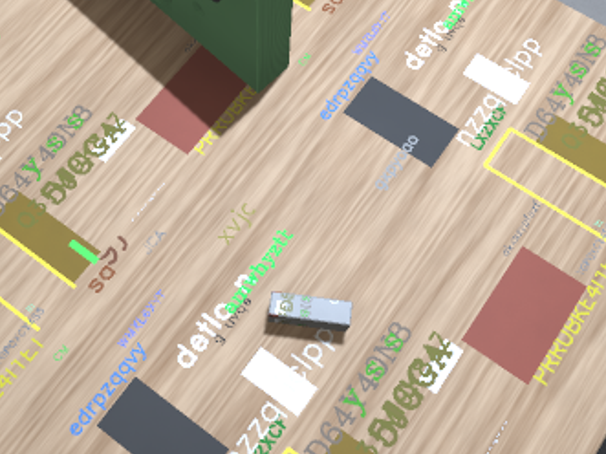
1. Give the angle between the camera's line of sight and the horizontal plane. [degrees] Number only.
68
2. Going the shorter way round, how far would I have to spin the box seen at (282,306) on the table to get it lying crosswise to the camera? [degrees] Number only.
6
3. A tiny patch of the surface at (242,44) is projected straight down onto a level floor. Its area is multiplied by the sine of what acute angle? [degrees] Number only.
0
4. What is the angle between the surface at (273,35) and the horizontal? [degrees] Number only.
90
